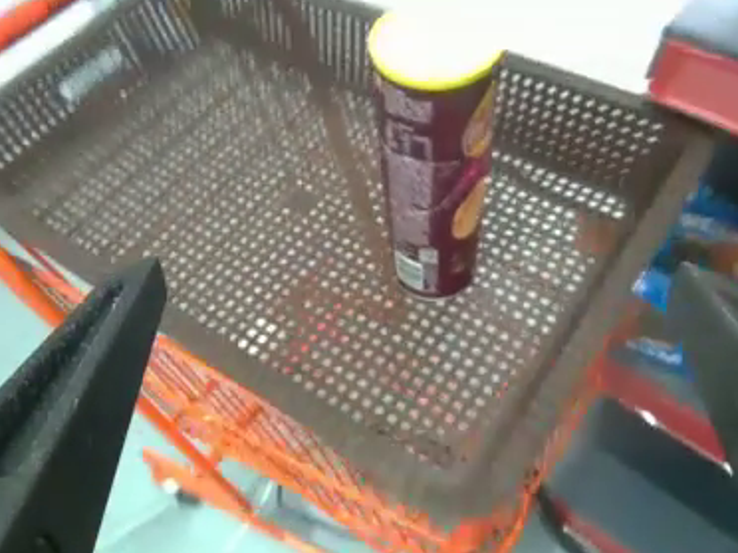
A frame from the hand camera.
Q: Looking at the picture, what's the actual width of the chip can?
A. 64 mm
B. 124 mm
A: A
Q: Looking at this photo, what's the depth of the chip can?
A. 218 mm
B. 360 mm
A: B
